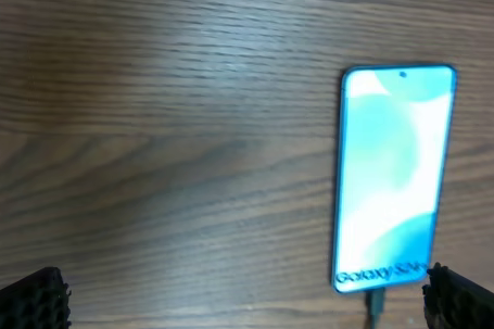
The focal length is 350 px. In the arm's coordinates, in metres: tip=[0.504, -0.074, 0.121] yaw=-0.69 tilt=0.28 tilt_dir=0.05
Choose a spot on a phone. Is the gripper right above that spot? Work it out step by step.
Phone: pixel (395, 108)
Spot straight below the gripper: (192, 165)
Gap right in the image: about 0.124 m
Gap up in the image: about 0.034 m
Image right, in the arm's axes = (cos(yaw), sin(yaw)) = (cos(-0.69), sin(-0.69)) = (0.771, -0.637)
Image up, in the arm's axes = (-sin(yaw), cos(yaw)) = (0.637, 0.771)
Move = gap right * image right + gap up * image up = 0.124 * (0.771, -0.637) + 0.034 * (0.637, 0.771) = (0.117, -0.053) m
New position = tip + move = (0.504, -0.074) + (0.117, -0.053) = (0.621, -0.127) m
Distance to move = sqrt(0.117^2 + (-0.053)^2) = 0.128 m
Lined up (within 0.02 m)? 0.128 >= 0.02, so no
